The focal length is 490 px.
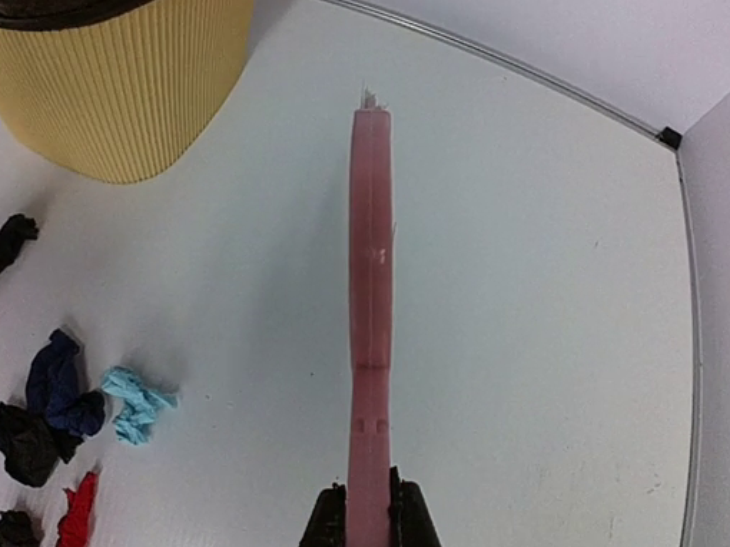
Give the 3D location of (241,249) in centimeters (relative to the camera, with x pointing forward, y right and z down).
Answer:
(36.1, -9.3, -1.7)

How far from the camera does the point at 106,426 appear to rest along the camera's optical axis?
11.38 inches

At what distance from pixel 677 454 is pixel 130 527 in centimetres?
45.5

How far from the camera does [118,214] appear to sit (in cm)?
34.8

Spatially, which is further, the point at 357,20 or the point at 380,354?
the point at 357,20

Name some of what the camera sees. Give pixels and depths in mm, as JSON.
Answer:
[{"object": "yellow ribbed bin", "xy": [108, 57], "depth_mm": 231}, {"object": "pink brush", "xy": [371, 344], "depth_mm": 112}]

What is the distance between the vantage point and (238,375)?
0.32 m

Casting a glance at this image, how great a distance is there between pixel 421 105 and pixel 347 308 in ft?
0.74

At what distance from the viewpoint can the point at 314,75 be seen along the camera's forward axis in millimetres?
446

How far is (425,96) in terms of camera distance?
46.8 cm

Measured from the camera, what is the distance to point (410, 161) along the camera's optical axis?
1.409ft

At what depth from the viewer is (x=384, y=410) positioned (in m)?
0.10

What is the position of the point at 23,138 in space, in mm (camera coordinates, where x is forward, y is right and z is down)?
(335, -288, -111)

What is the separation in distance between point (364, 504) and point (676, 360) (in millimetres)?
455

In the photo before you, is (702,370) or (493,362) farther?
(702,370)

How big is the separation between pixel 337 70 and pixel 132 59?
249 mm

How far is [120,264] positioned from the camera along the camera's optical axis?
33.4cm

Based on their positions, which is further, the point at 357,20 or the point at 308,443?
the point at 357,20
